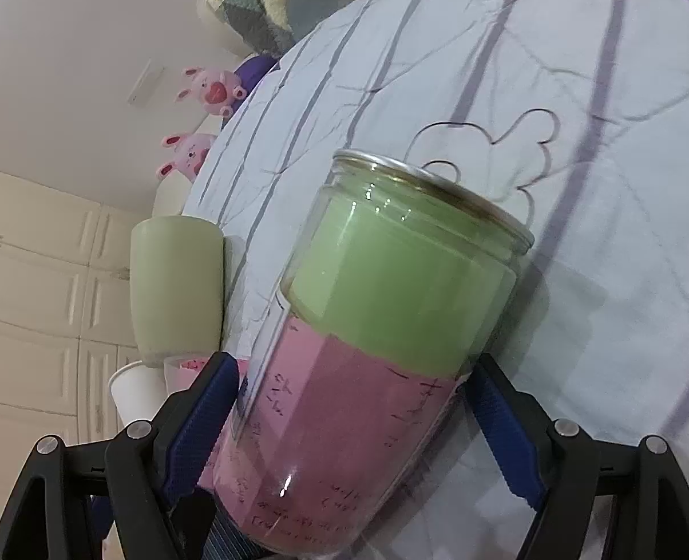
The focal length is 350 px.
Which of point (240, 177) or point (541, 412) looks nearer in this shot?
point (541, 412)

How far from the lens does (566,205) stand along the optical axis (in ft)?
0.328

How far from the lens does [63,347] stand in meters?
1.310

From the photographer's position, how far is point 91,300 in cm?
149.0

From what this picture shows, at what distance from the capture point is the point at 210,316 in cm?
23.7

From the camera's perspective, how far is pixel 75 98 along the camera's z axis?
3.131 feet

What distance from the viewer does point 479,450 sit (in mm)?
106

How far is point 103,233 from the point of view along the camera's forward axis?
161.5cm

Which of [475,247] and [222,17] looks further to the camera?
[222,17]

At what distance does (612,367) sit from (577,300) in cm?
2.4

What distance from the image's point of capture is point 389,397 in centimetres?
8.6

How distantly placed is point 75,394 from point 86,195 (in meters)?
1.067

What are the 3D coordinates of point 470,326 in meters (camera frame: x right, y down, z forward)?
(0.033, 0.012, 0.088)

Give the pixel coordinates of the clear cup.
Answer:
(374,350)

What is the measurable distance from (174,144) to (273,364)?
0.637 metres

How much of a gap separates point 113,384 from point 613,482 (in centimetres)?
31.7

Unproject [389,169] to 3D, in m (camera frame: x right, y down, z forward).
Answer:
(0.011, -0.027, 0.082)

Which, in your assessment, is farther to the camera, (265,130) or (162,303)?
(265,130)
